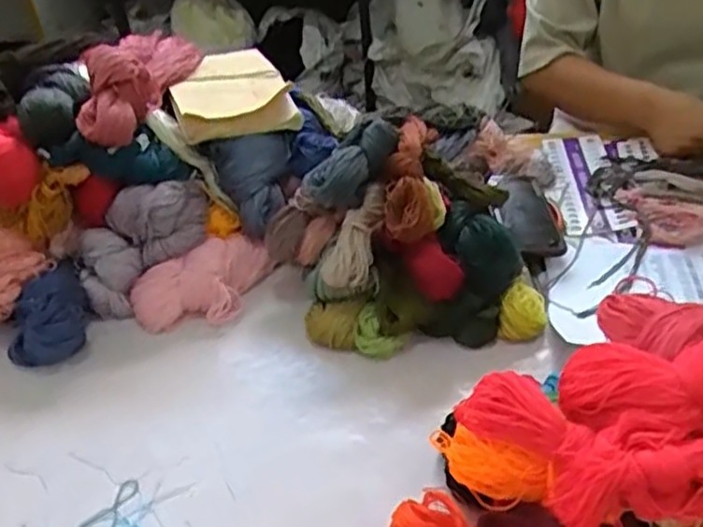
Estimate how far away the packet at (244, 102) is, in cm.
92.3
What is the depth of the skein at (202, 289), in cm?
83.5
